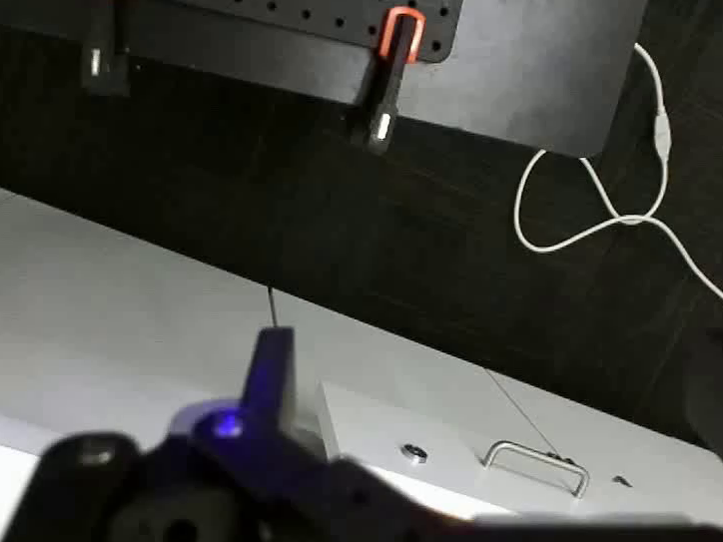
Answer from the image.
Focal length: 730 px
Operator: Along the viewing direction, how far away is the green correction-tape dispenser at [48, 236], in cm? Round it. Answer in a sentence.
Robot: I can't tell, because I don't see any green correction-tape dispenser.
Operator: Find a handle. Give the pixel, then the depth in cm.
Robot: [541, 457], 70 centimeters
